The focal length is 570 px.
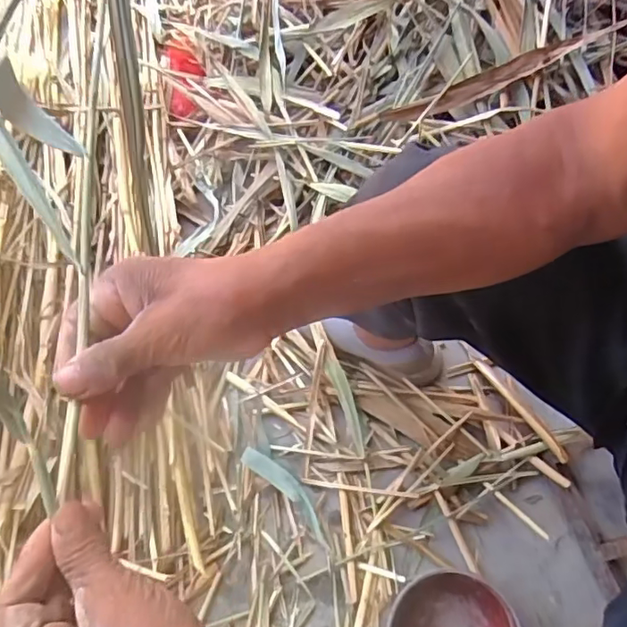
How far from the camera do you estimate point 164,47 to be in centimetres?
116.5

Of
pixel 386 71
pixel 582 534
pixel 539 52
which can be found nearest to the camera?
pixel 582 534

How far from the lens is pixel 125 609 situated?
0.26 meters

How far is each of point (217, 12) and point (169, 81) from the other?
16.8 centimetres

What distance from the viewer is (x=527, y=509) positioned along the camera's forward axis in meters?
0.77

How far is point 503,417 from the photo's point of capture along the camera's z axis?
2.593ft

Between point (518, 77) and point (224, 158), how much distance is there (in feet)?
1.66

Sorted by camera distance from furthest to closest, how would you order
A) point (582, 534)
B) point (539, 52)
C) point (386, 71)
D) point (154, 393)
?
1. point (386, 71)
2. point (539, 52)
3. point (582, 534)
4. point (154, 393)

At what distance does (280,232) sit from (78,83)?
1.604 feet

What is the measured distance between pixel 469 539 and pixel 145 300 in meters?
0.62

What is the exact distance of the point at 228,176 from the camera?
1.04m

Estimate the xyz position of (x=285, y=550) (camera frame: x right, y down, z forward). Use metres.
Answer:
(-0.038, 0.331, 0.780)

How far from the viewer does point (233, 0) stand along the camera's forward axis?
110.2cm

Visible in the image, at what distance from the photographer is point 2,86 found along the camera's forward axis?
340 mm

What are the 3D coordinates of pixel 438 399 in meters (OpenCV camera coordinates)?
(0.183, 0.126, 0.807)

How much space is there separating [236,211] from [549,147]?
2.295ft

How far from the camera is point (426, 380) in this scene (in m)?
0.84

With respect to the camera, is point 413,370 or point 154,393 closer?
point 154,393

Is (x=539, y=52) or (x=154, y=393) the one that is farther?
(x=539, y=52)

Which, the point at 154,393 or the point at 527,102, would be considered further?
the point at 527,102

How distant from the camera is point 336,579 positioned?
0.76 metres

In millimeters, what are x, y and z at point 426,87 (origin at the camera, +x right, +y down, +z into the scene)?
(183, -361, 911)

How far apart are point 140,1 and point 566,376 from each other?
121.3cm
